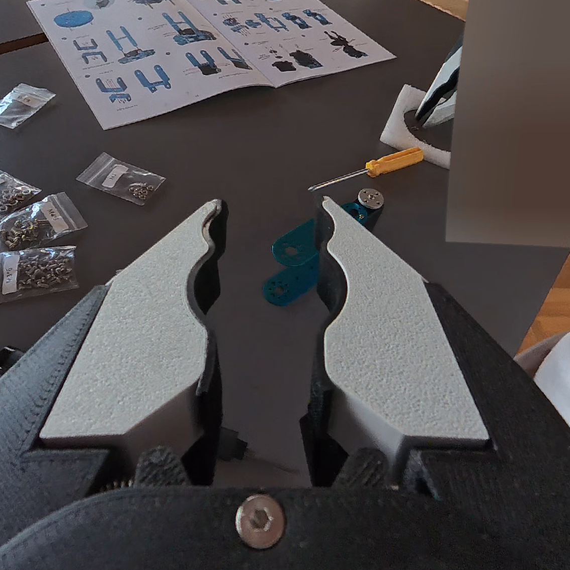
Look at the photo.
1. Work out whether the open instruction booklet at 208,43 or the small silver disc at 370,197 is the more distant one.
The open instruction booklet
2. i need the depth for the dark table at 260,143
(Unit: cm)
40.5 centimeters
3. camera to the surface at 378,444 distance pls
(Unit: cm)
6.9 centimeters
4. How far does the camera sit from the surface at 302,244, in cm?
27.6 centimeters
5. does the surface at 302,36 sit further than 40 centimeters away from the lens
Yes
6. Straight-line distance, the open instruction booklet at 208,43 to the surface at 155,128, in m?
0.163 meters
